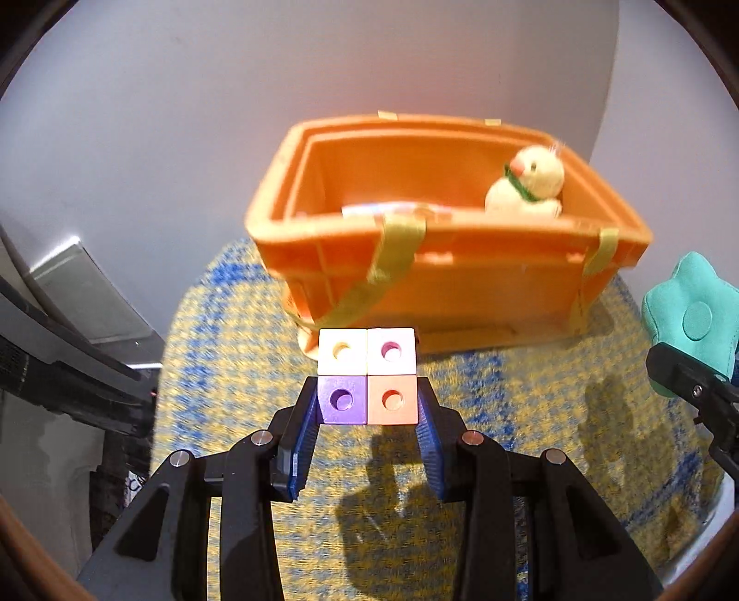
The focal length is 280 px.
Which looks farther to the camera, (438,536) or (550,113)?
(550,113)

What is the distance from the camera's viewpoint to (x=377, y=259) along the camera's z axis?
16.3 cm

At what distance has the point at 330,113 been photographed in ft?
0.895

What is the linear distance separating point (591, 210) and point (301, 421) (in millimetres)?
291

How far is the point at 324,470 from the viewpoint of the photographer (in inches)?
7.82

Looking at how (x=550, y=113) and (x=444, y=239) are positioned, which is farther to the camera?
(x=550, y=113)

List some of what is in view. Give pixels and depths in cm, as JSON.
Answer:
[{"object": "orange crate", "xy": [462, 287], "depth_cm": 21.0}, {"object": "yellow plush duck", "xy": [530, 187], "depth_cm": 22.6}]

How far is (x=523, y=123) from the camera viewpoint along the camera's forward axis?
0.268m

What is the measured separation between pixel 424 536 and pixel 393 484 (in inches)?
2.05

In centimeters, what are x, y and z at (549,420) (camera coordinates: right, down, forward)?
(17.0, 10.4, 21.3)

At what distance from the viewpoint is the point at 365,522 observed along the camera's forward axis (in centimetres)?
17.3

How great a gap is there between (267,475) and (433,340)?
220mm

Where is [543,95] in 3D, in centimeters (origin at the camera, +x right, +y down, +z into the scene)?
(22.2, -27.2, 23.1)

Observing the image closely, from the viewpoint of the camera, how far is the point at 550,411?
0.714ft

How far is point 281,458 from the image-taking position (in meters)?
0.070

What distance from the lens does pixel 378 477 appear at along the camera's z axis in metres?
0.195

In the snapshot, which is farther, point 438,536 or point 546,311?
point 546,311
